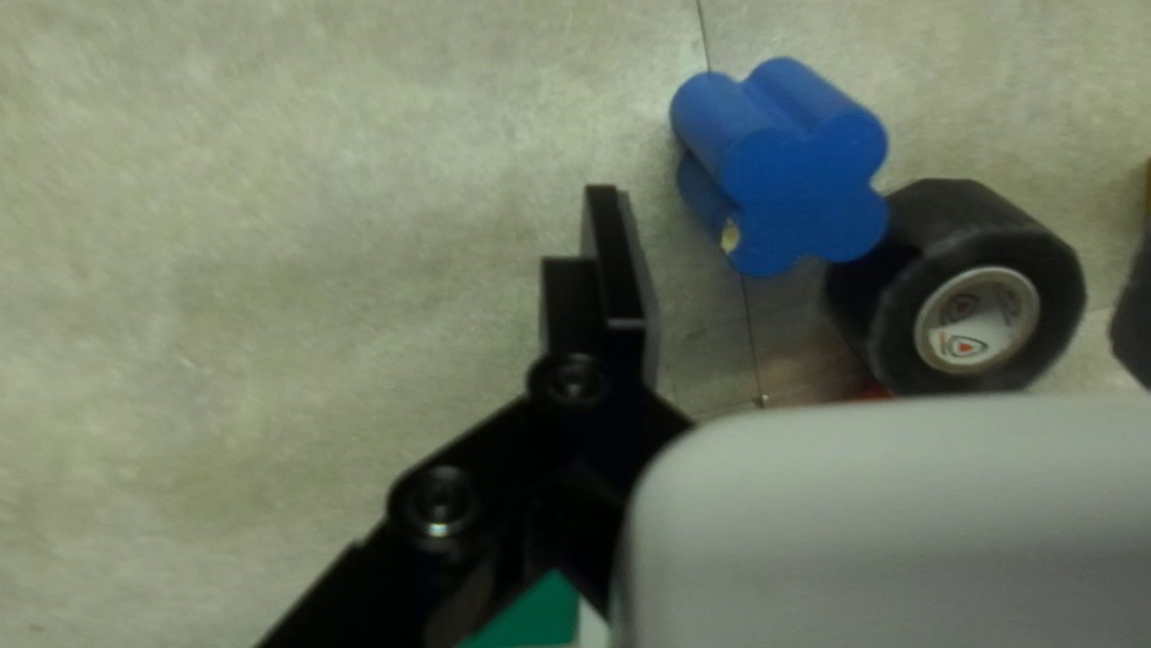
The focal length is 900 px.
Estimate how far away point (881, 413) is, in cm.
8.1
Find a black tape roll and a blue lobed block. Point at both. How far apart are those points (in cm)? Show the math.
Black tape roll: at (976, 292), depth: about 22.7 cm
Blue lobed block: at (790, 174), depth: about 19.3 cm
Offset across the image: about 6.5 cm
Depth offset = 22.7 - 19.3 = 3.4 cm
Straight-line distance = sqrt(offset across the image^2 + depth offset^2) = sqrt(6.5^2 + 3.4^2) = 7.3 cm
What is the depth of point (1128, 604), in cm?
6.4
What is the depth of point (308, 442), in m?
0.26
